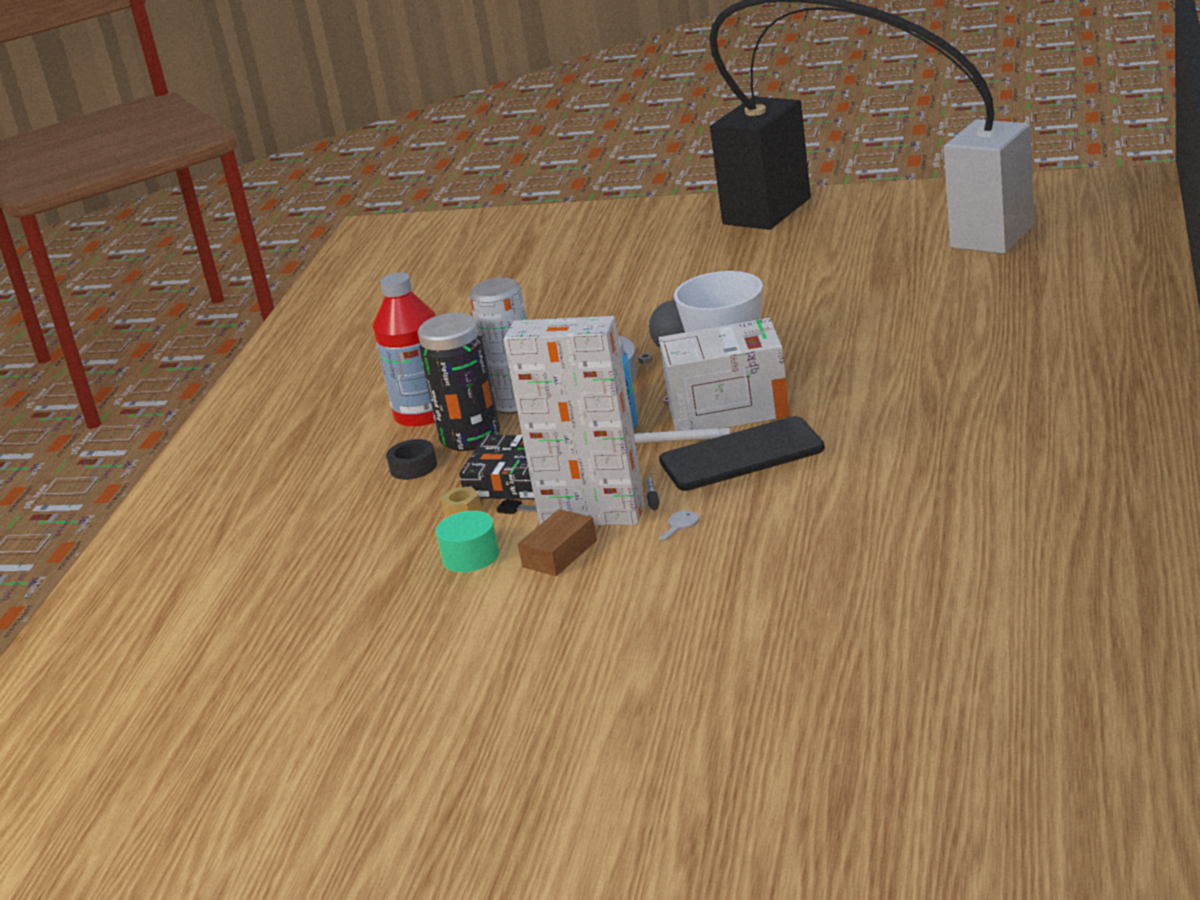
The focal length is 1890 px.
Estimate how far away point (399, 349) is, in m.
1.914
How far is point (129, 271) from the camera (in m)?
4.233
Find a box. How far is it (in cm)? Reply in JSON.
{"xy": [725, 376], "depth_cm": 182.7}
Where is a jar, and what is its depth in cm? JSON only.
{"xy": [458, 380], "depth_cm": 184.9}
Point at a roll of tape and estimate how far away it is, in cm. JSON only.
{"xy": [411, 459], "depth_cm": 185.5}
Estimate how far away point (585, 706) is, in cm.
149.2
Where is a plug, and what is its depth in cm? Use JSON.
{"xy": [652, 495], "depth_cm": 174.1}
